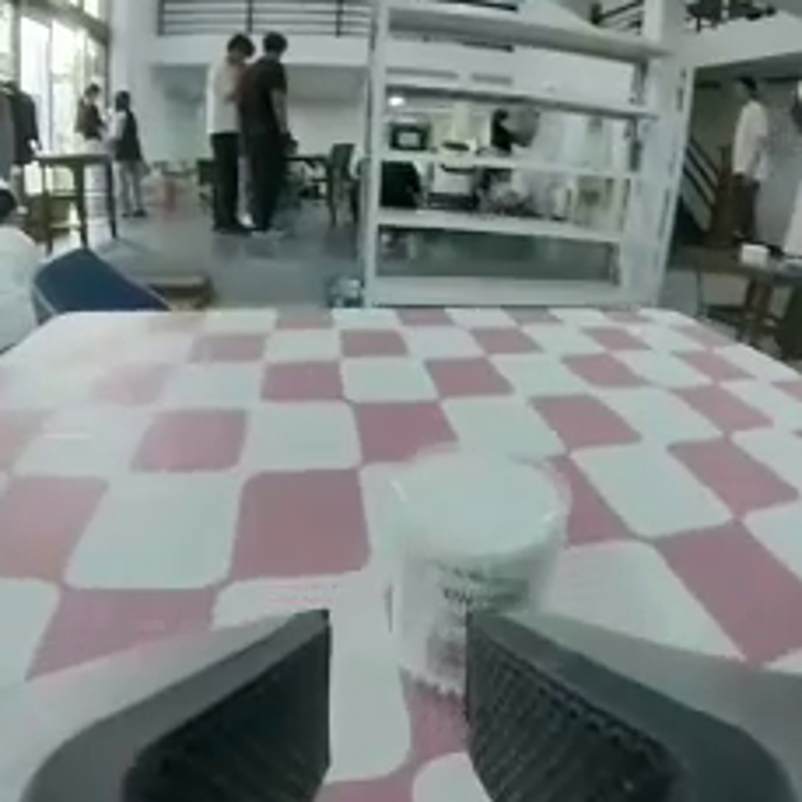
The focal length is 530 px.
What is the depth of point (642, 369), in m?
0.49
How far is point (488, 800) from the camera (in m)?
0.13
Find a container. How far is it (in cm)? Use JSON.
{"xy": [471, 562], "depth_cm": 14.5}
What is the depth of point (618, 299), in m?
3.77
